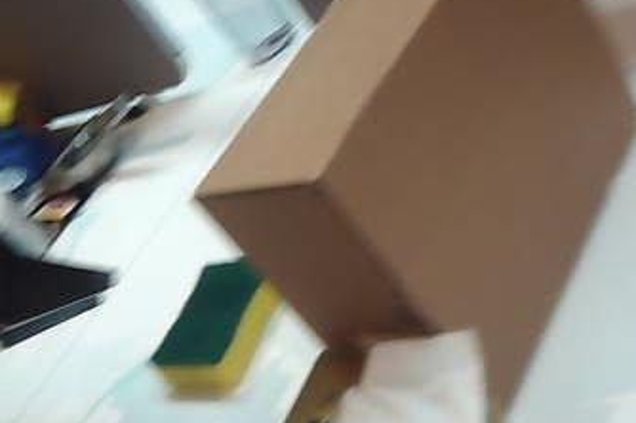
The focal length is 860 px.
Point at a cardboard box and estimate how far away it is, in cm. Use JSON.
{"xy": [414, 185], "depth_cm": 39.0}
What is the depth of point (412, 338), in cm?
41.4
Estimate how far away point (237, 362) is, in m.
0.59
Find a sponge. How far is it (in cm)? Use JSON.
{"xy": [206, 349], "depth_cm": 59.4}
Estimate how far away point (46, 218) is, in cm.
102.2
